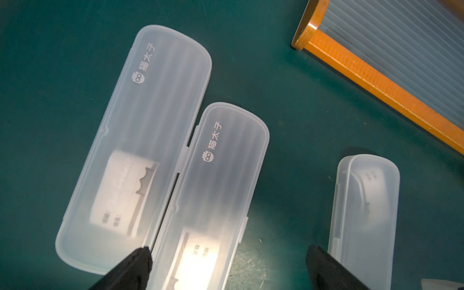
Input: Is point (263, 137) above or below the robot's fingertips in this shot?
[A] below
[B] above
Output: [B] above
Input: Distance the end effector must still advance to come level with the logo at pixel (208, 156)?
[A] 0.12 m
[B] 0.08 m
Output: [B] 0.08 m
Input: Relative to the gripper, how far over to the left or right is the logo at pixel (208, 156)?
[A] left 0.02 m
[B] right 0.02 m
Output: [A] left 0.02 m
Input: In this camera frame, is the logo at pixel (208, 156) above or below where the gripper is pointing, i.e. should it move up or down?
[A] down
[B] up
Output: [B] up
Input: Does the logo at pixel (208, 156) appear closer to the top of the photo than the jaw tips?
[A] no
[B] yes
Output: [B] yes
